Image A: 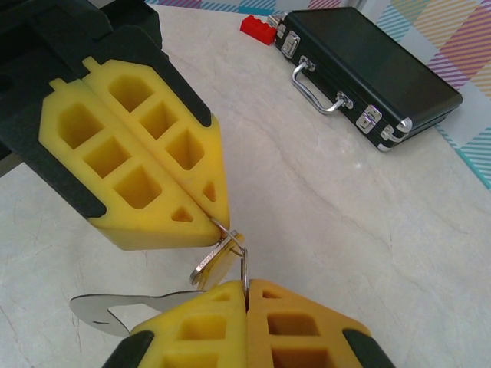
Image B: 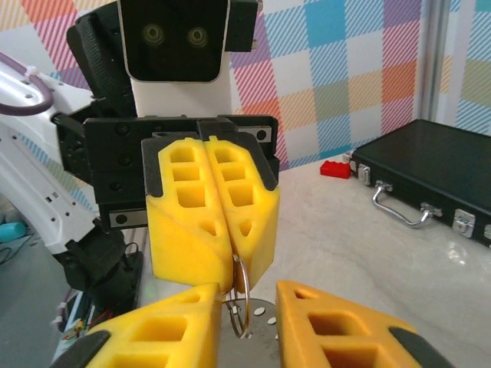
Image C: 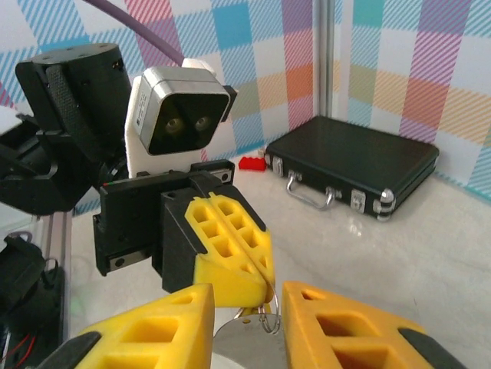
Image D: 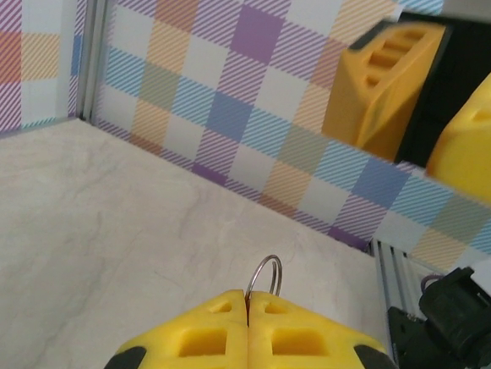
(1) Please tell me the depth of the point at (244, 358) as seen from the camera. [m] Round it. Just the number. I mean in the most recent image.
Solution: 0.06
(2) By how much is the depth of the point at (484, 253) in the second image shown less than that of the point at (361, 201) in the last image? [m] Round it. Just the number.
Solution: 0.29
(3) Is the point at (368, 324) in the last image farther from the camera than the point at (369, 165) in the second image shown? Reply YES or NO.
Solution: NO
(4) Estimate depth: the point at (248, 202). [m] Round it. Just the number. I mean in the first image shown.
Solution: 0.35
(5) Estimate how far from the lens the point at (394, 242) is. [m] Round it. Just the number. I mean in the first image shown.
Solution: 0.38
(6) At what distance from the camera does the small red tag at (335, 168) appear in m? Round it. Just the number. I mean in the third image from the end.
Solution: 0.66
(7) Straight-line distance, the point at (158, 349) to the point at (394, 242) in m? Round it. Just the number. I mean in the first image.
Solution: 0.39
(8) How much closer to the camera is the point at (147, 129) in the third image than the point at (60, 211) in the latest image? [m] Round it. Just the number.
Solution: 0.32
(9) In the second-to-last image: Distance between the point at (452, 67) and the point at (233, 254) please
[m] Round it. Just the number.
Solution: 0.60
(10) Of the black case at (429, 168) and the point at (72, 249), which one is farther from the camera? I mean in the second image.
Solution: black case at (429, 168)
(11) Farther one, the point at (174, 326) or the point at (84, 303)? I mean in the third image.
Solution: point at (84, 303)
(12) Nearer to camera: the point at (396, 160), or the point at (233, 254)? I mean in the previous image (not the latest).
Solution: point at (233, 254)
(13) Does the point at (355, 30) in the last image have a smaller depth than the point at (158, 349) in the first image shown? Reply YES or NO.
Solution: NO
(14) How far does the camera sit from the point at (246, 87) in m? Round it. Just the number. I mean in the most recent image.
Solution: 0.70
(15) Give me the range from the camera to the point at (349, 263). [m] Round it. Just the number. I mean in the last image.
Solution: 0.62
